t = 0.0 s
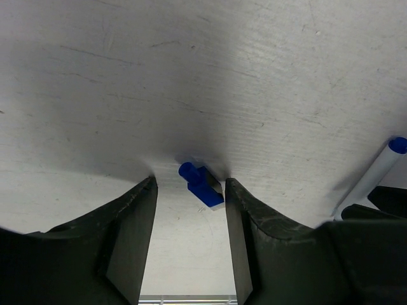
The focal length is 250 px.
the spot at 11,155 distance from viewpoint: 12.6 cm.
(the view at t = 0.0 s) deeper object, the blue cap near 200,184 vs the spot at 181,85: The blue cap near 200,184.
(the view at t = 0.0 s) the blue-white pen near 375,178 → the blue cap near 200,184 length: 11.8 cm.
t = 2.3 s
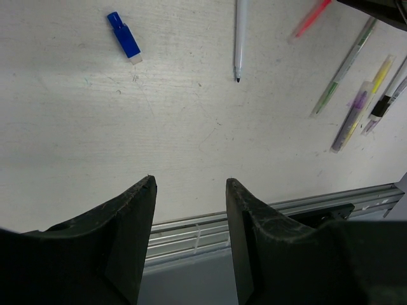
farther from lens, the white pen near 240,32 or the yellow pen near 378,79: The yellow pen.
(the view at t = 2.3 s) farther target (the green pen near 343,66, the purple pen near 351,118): The purple pen.
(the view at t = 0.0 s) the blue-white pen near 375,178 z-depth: 16.2 cm.
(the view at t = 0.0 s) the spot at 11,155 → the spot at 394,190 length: 22.8 cm.
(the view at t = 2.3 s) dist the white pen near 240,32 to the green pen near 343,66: 16.6 cm.
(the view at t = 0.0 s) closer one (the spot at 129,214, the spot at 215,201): The spot at 129,214.
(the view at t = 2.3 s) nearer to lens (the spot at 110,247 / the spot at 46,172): The spot at 110,247.
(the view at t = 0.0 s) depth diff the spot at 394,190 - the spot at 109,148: 3.4 cm.
